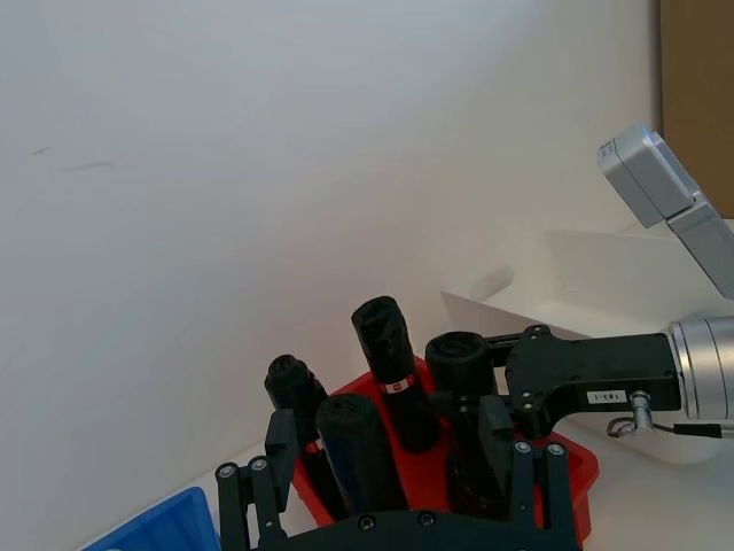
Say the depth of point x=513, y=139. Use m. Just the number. 0.651
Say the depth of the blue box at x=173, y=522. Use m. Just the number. 0.387
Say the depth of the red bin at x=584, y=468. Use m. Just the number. 0.306
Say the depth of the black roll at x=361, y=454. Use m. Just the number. 0.275
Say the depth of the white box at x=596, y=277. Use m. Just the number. 0.557
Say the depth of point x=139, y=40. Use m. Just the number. 0.414
